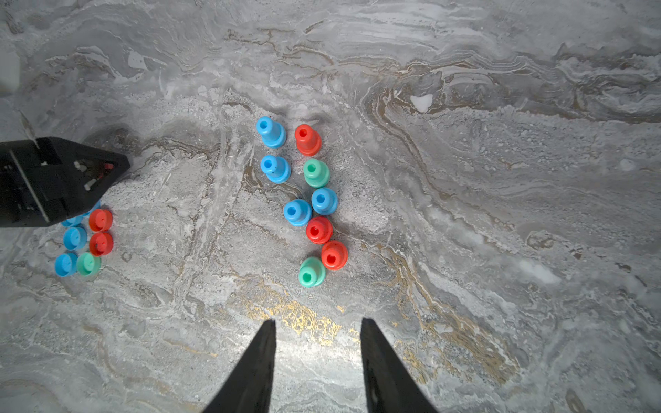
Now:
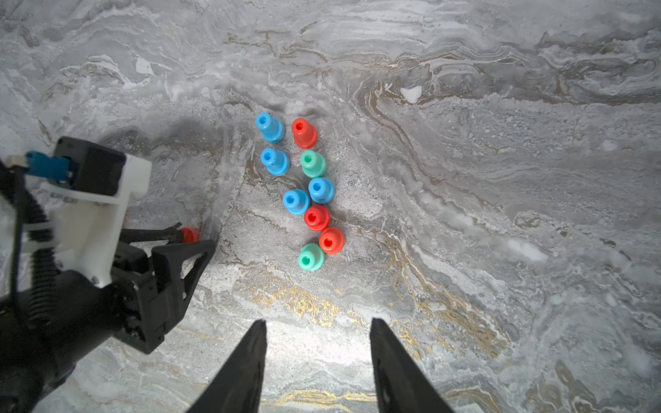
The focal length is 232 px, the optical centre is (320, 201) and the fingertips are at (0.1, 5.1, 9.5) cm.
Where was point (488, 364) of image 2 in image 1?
[496, 391]
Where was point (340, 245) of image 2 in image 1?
[343, 261]
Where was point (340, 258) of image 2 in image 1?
[342, 273]
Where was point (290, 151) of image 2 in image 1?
[291, 158]
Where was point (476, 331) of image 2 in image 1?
[484, 355]
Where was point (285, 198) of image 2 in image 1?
[286, 209]
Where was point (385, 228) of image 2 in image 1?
[391, 243]
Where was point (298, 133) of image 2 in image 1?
[301, 140]
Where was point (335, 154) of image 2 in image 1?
[339, 162]
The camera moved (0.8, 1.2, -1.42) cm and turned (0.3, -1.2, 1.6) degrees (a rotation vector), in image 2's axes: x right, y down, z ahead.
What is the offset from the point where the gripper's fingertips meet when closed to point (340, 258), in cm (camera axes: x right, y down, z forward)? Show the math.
In image 1: (342, 273)
Lens distortion: small
Corrected for the turn = (342, 273) rotated by (-0.3, 1.2, -1.6) degrees = (349, 274)
Shift in y = 274 − 258 = 16 px
Pixels from centre = 274 − 201 = 73 px
Depth = (focal length × move down − pixels from centre × move ahead) / shift = (232 × 1.2 − 73 × (-1.42)) / 16 = (278.4 − (-103.66)) / 16 = 382.06 / 16 = 23.9 cm
Right of the camera ≈ 2.1 cm
Down from the camera ≈ 5.4 cm
Offset = (right, down, depth) − fingertips = (2.1, 5.4, 23.9) − (0.1, 5.1, 9.5) = (2.0, 0.3, 14.4) cm
Between the fingers? no
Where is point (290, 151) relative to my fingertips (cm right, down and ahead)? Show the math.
In image 1: (291, 158)
Lens distortion: small
Corrected for the turn = (291, 158) rotated by (-0.3, 1.2, -1.6) degrees = (295, 160)
Shift in y = 160 − 151 = 9 px, too small to triangulate
Estimated depth ≈ 27.0 cm
Right of the camera ≈ -3.5 cm
Down from the camera ≈ -5.4 cm
Offset = (right, down, depth) − fingertips = (-3.5, -5.4, 27.0) − (0.1, 5.1, 9.5) = (-3.6, -10.5, 17.5) cm
Between the fingers? no
